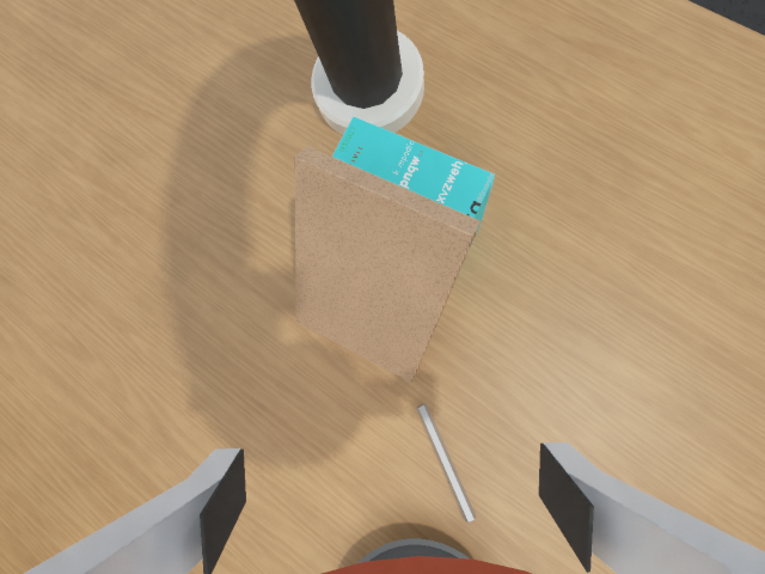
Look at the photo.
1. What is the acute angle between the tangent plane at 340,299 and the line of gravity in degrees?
Approximately 35 deg
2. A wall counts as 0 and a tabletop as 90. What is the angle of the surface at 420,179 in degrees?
Approximately 90 deg
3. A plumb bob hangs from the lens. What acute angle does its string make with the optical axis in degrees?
Approximately 12 deg
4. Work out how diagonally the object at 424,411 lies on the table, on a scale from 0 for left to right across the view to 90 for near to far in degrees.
Approximately 66 deg
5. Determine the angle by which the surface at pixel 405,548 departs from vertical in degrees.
Approximately 41 deg
